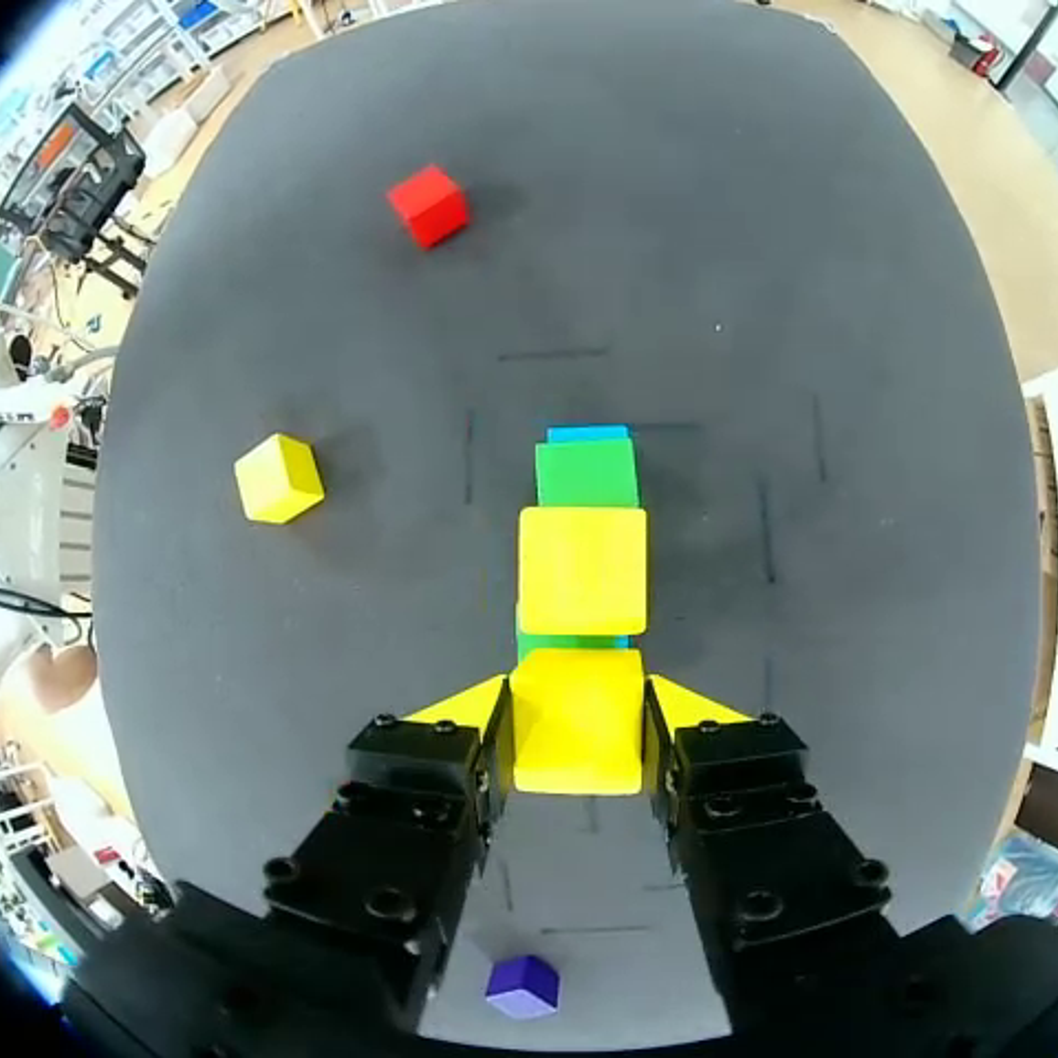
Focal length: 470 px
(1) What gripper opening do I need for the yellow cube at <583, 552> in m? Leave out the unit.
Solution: 0.029
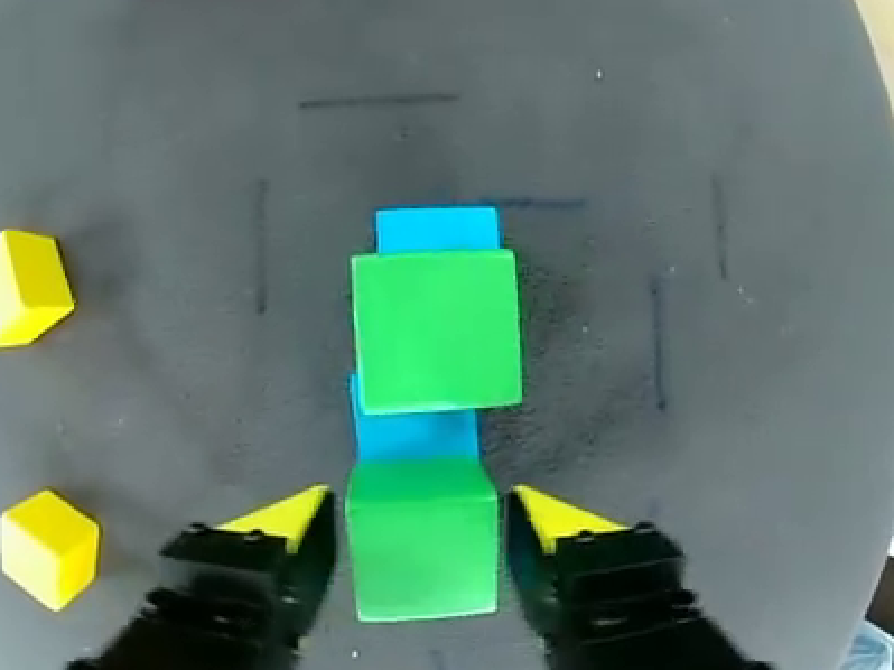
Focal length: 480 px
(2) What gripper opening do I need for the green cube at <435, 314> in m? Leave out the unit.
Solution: 0.030
